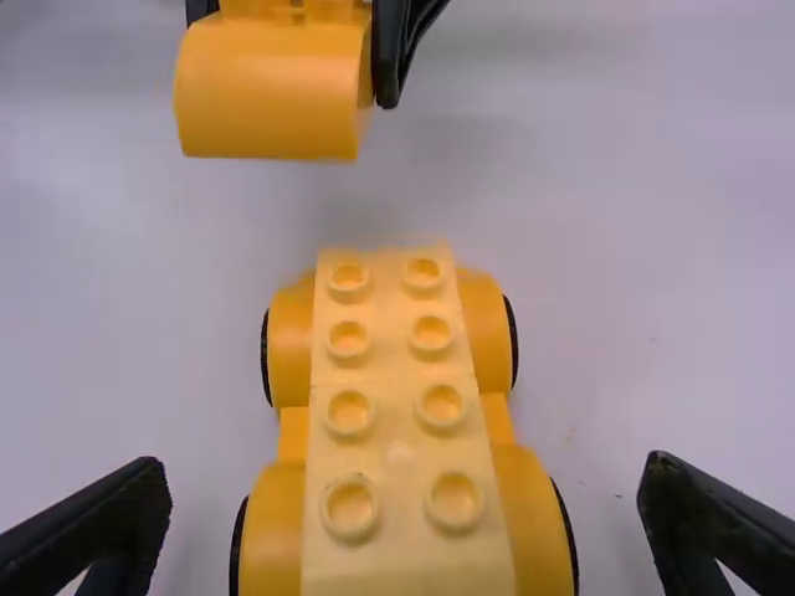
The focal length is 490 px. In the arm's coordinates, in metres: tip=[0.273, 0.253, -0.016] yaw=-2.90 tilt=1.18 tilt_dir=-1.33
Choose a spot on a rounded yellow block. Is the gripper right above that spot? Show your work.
Rounded yellow block: at (266, 87)
Where the gripper would land: (402, 482)
Gap right in the image: about -0.023 m
Gap up in the image: about 0.046 m
Image right, in the arm's axes = (cos(yaw), sin(yaw)) = (cos(-2.90), sin(-2.90)) = (-0.971, -0.239)
Image up, in the arm's axes = (-sin(yaw), cos(yaw)) = (0.239, -0.971)
Move = gap right * image right + gap up * image up = -0.023 * (-0.971, -0.239) + 0.046 * (0.239, -0.971) = (0.033, -0.039) m
Target = tip + move = (0.273, 0.253) + (0.033, -0.039) = (0.306, 0.214) m
Distance to move = sqrt(0.033^2 + (-0.039)^2) = 0.051 m
Lined up (within 0.02 m)? 0.051 >= 0.02, so no
